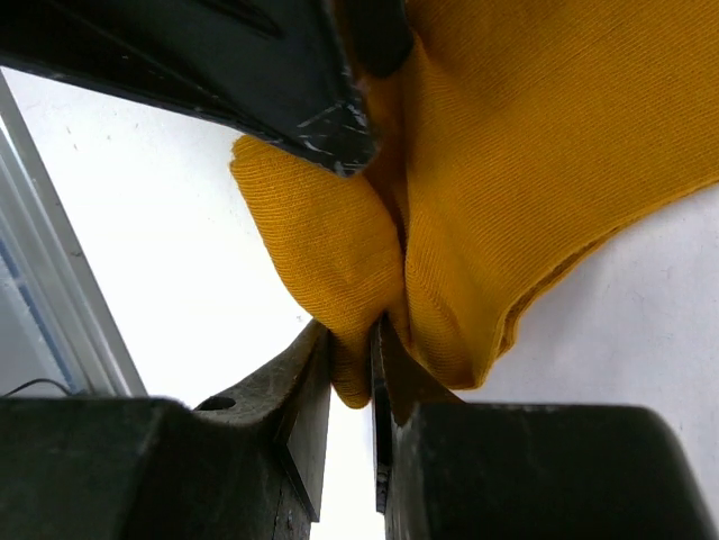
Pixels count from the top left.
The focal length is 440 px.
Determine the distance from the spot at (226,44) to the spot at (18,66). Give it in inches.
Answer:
1.3in.
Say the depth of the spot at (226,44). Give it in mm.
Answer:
74mm.
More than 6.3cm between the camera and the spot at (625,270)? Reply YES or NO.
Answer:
YES.
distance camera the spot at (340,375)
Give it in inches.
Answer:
5.3in.
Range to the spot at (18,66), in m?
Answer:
0.070m.
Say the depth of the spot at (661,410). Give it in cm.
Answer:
12.7cm.
